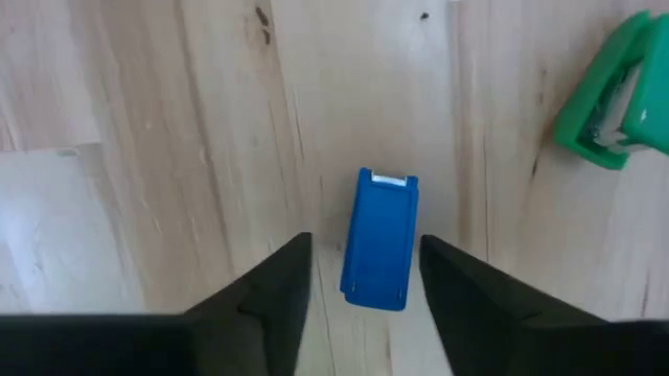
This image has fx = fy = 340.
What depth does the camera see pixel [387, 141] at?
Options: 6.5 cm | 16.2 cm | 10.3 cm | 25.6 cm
10.3 cm
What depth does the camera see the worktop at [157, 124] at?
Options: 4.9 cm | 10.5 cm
10.5 cm
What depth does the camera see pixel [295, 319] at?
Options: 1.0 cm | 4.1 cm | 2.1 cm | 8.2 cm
8.2 cm
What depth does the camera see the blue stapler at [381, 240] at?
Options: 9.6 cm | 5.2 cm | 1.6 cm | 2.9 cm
9.6 cm
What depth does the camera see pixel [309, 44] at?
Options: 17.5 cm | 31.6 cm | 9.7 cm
9.7 cm
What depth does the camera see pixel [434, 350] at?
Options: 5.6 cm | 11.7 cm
11.7 cm
